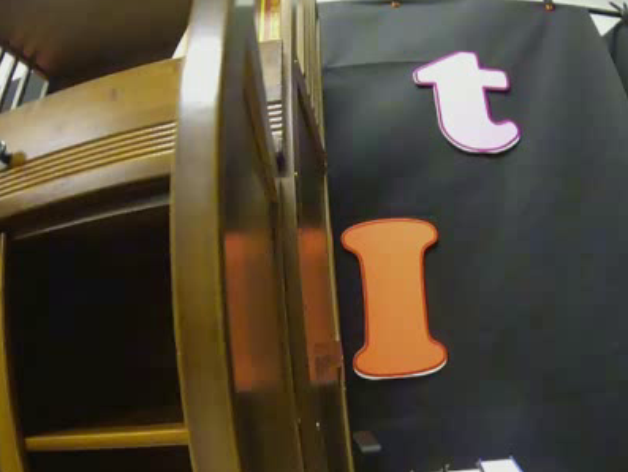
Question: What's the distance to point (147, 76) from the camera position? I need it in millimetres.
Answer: 474 mm

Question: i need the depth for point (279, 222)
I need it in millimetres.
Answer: 415 mm

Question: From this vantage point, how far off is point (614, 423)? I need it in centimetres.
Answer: 75.0 cm

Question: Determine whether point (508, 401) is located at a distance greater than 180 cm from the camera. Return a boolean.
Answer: false

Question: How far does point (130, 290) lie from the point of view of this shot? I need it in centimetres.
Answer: 82.0 cm

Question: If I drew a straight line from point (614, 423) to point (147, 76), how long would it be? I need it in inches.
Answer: 37.5 in

